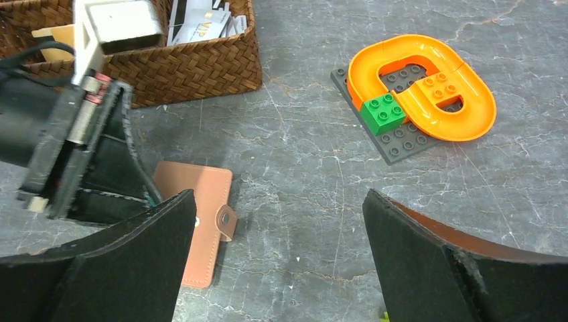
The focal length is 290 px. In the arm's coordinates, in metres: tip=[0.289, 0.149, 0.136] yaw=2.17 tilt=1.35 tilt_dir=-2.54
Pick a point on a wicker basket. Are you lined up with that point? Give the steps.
Wicker basket: at (186, 72)
Spot straight below the gripper: (284, 243)
Gap right in the picture ≈ -0.097 m
Gap up in the picture ≈ 0.158 m
Picture right, in the arm's axes = (cos(yaw), sin(yaw)) = (cos(2.17), sin(2.17)) = (-0.564, 0.826)
Picture up, in the arm's axes = (-sin(yaw), cos(yaw)) = (-0.826, -0.564)
Move = gap right · picture right + gap up · picture up = -0.097 · (-0.564, 0.826) + 0.158 · (-0.826, -0.564) = (-0.076, -0.169) m
New position = tip + move = (0.289, 0.149) + (-0.076, -0.169) = (0.213, -0.020) m
Distance to move = √((-0.076)² + (-0.169)²) = 0.185 m
Lined up (within 0.02 m)? 0.185 ≥ 0.02, so no
